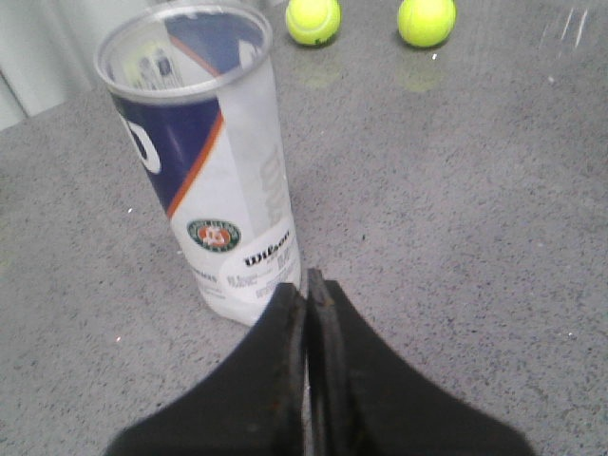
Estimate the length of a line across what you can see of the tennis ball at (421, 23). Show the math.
True size ≈ 6.5 cm
Opposite edges: (398, 23), (454, 23)
Size in the image = 454 − 398 = 56 px
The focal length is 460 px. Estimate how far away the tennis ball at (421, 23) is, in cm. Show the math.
Depth = focal length × true size ÷ size in the image = 460 × 6.5 ÷ 56 = 53.4 cm
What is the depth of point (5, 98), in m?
0.52
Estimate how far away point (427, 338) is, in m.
0.32
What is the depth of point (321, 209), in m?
0.41
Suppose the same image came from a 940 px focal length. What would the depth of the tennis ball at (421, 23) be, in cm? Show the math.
Depth = focal length × true size ÷ size in the image = 940 × 6.5 ÷ 56 = 109.1 cm
